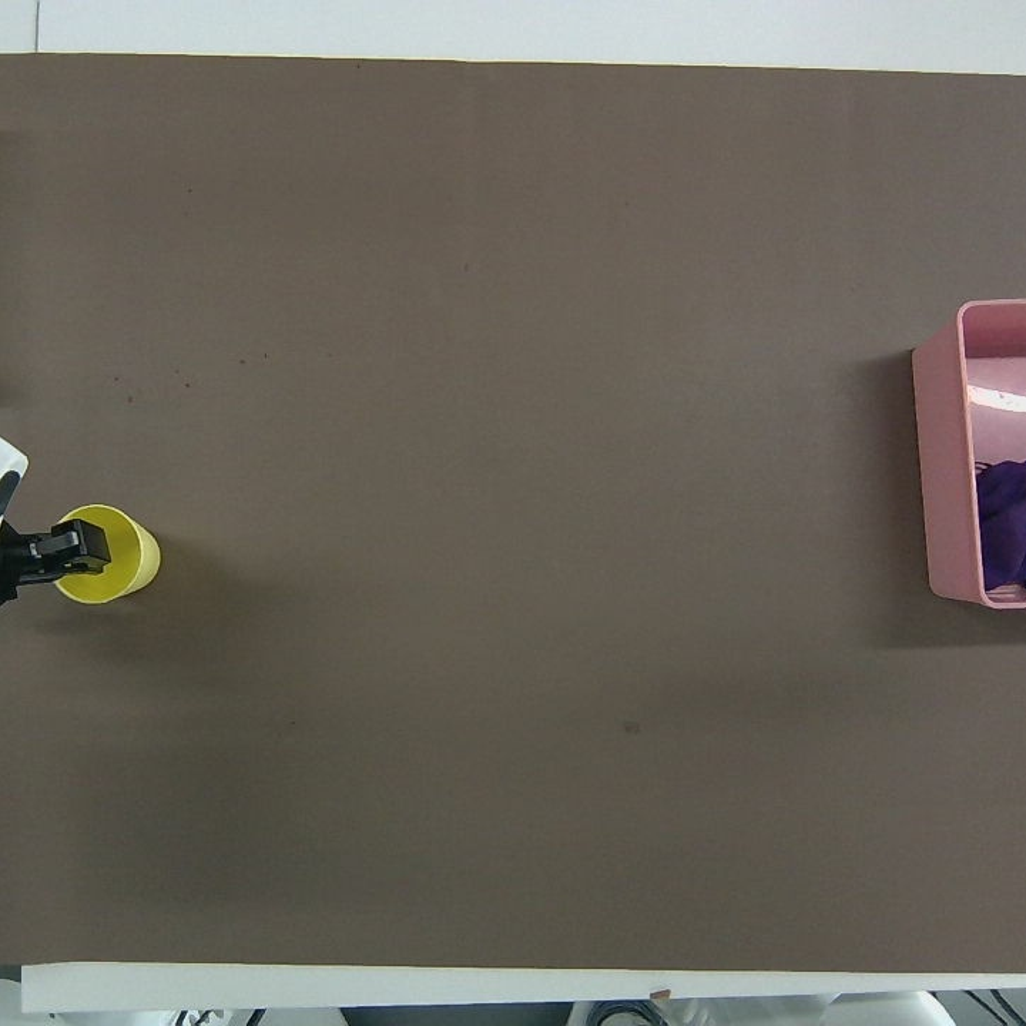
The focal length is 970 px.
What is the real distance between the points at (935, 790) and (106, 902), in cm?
71.5
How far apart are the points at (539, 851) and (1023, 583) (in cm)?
47.9
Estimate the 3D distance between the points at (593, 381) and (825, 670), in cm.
32.3
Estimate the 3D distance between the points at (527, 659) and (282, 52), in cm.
59.1
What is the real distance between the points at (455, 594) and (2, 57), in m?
0.638
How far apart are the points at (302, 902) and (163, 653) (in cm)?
24.3
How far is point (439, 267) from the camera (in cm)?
87.4
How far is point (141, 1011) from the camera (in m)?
0.814
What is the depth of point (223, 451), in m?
0.853
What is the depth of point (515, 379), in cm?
85.9
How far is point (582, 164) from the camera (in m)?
0.880
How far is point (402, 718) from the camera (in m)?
0.838
